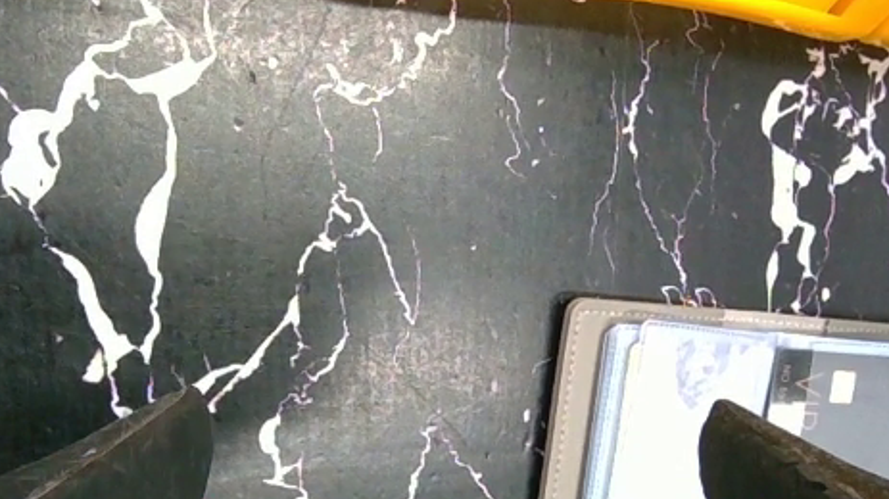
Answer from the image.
Is the black vip card less than 3 inches away from the gripper tips or not? (Y/N) N.
